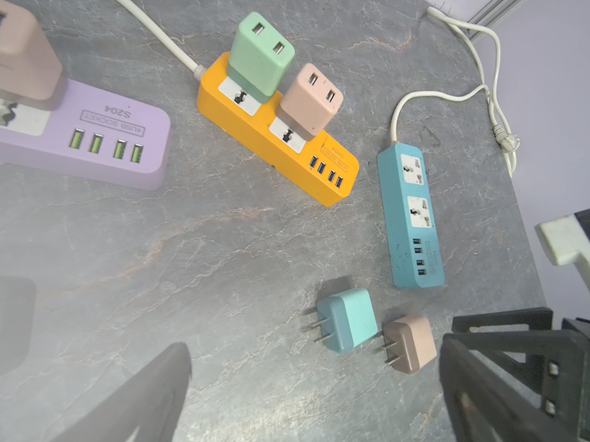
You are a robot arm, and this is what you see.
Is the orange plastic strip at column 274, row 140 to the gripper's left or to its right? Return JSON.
{"answer": "left"}
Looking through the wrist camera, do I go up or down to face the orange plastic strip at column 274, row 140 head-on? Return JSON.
{"answer": "up"}
